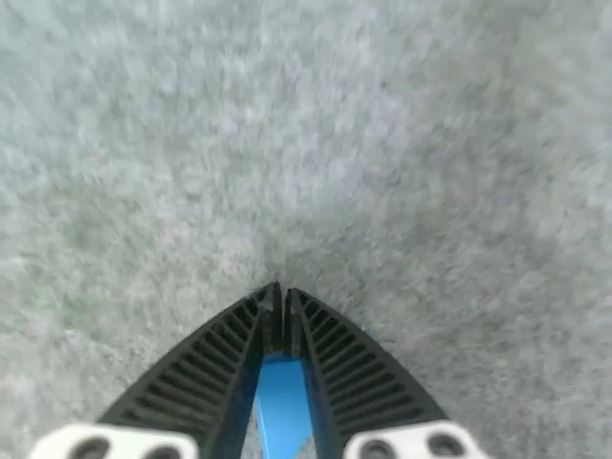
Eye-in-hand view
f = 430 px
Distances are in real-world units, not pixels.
(1) Give me the direct distance from the spot at pixel 122,129 to the spot at pixel 356,82. Round it.
Solution: I'd say 3 inches.
(2) Measure how far the spot at pixel 434,270 and the spot at pixel 610,322 are from each other. Round it.
Solution: Approximately 2 inches.
(3) How far does the spot at pixel 356,82 lie from the point of view of this shot? Round it.
Solution: 5 inches or so.
(4) Depth of the spot at pixel 493,380 from the viewer? Round it.
Solution: 5 inches from the camera.
(5) Estimate depth: the spot at pixel 189,105. Round it.
Solution: Estimated at 5 inches.
